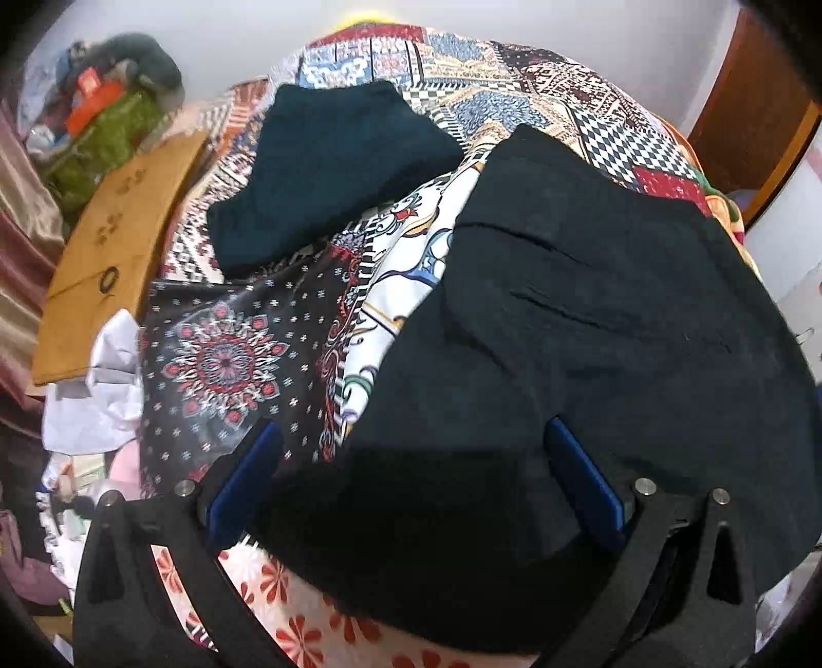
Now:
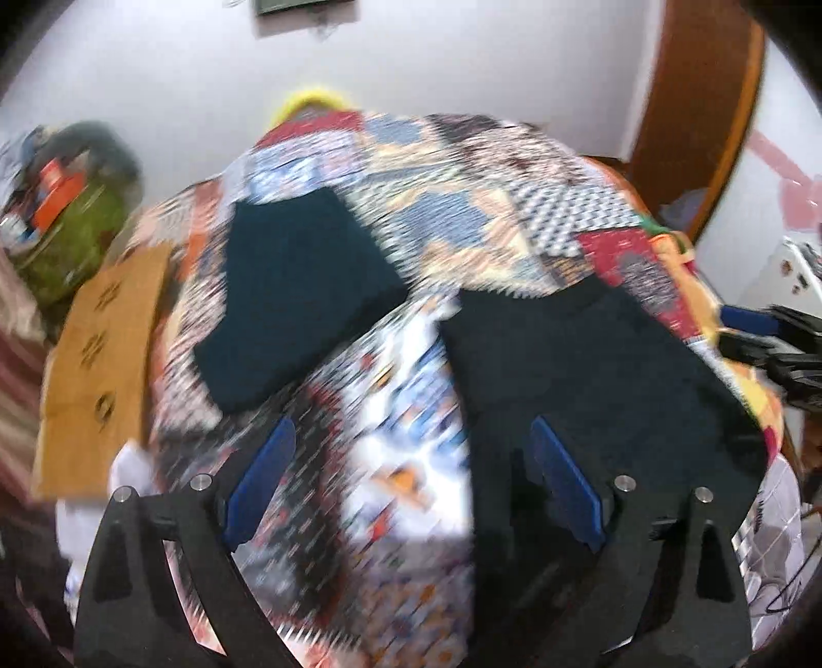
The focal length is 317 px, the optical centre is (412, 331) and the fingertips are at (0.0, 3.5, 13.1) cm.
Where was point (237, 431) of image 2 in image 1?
[238, 291]
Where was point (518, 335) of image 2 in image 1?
[573, 195]
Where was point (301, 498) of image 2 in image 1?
[294, 371]
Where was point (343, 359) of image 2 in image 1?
[375, 219]
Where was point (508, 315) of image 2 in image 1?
[569, 171]
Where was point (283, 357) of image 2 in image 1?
[305, 217]
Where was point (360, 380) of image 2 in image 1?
[391, 232]
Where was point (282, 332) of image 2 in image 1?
[309, 193]
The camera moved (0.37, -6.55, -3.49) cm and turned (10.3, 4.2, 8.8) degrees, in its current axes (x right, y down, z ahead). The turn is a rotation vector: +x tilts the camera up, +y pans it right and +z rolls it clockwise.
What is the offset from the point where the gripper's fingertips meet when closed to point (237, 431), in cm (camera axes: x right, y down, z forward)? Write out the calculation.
In image 1: (238, 291)
Lens distortion: too large to triangulate
Depth by eye ≈ 27.5 cm
Right of the camera ≈ -17.8 cm
Down from the camera ≈ 10.2 cm
From the fingertips = (right, down, depth) − fingertips = (-17.8, 10.2, 27.5) − (0.0, 3.5, 13.1) = (-17.8, 6.7, 14.4) cm
Would closing now pinch that exact spot? no
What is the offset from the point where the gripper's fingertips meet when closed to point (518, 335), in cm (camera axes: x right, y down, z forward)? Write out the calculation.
In image 1: (573, 195)
Lens distortion: too large to triangulate
Depth by eye ≈ 22.6 cm
Right of the camera ≈ 7.8 cm
Down from the camera ≈ 0.2 cm
From the fingertips = (right, down, depth) − fingertips = (7.8, 0.2, 22.6) − (0.0, 3.5, 13.1) = (7.8, -3.3, 9.5) cm
Would closing now pinch that exact spot? no
